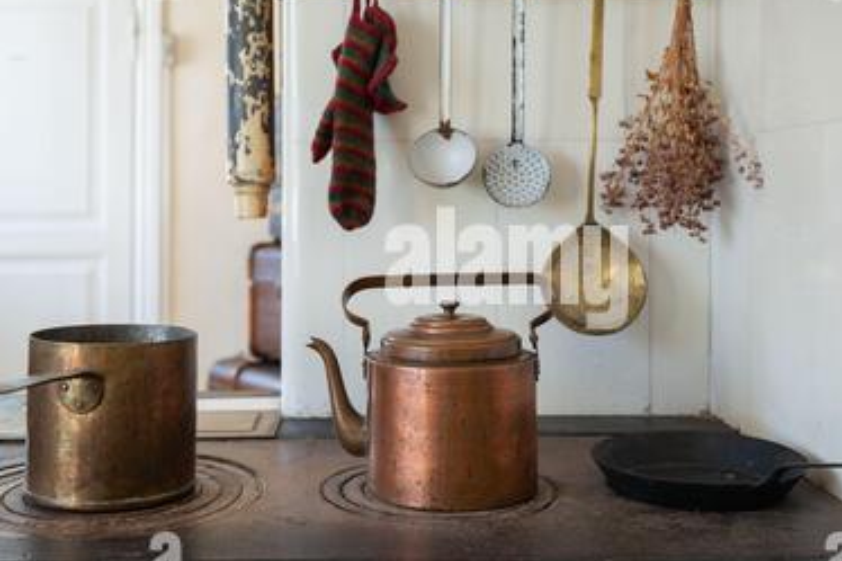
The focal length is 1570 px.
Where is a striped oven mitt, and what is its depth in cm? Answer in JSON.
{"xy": [359, 107], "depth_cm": 220.2}
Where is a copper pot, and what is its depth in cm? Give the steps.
Position in the image: (444, 406)
Endpoints: (397, 278), (482, 510)
Apparent size = sqrt((482 - 397)^2 + (510 - 278)^2) = 247 px
Real size ≈ 28.9 cm
Depth = focal length * real size / apparent size = 1570 * 28.9 / 247 = 183.7 cm
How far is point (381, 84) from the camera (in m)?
2.226
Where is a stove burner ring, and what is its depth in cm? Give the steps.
Position in the image: (370, 505)
Endpoints: (320, 494), (548, 508)
Apparent size = sqrt((548 - 320)^2 + (508 - 494)^2) = 228 px
Real size ≈ 27.8 cm
Depth = focal length * real size / apparent size = 1570 * 27.8 / 228 = 191.4 cm
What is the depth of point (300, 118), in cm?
229.7
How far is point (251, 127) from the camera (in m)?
2.286
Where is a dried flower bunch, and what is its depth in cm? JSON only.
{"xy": [678, 140], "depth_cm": 215.4}
